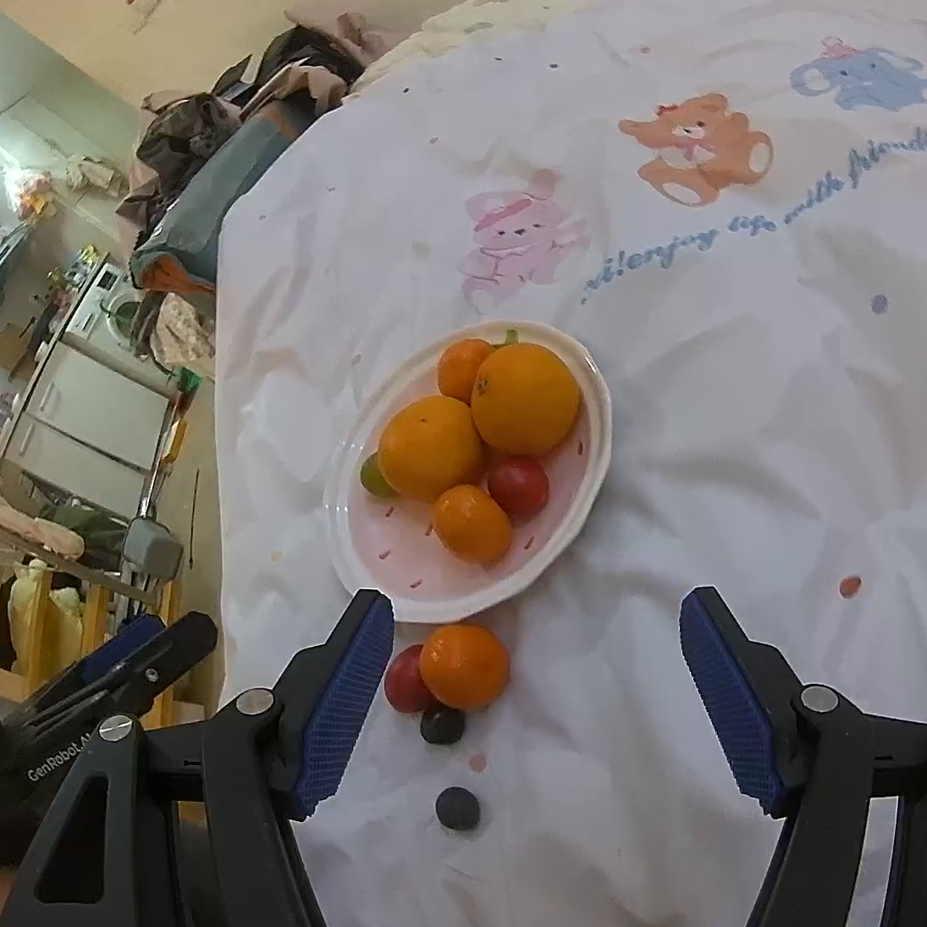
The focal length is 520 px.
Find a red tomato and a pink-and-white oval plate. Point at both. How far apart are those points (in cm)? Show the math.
Red tomato: at (517, 485), depth ~ 27.2 cm
Pink-and-white oval plate: at (396, 577), depth ~ 29.7 cm
Difference across the image ~ 9.2 cm
Depth difference = 29.7 - 27.2 = 2.5 cm
Straight-line distance = sqrt(difference across the image**2 + depth difference**2) = sqrt(9.2**2 + 2.5**2) = 9.5 cm
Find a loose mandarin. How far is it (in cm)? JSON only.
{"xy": [465, 664], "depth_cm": 22.8}
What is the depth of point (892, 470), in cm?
18.6
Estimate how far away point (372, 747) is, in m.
0.26
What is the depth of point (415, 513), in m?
0.33
